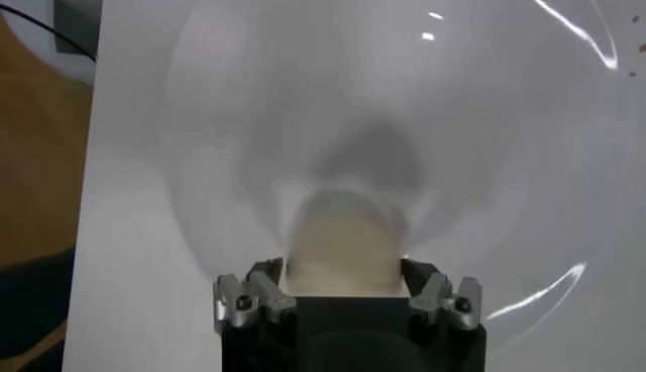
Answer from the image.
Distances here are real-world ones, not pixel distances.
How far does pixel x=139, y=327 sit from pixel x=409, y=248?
22.2 cm
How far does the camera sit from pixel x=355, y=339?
12.8 cm
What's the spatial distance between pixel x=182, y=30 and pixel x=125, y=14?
4.6 cm
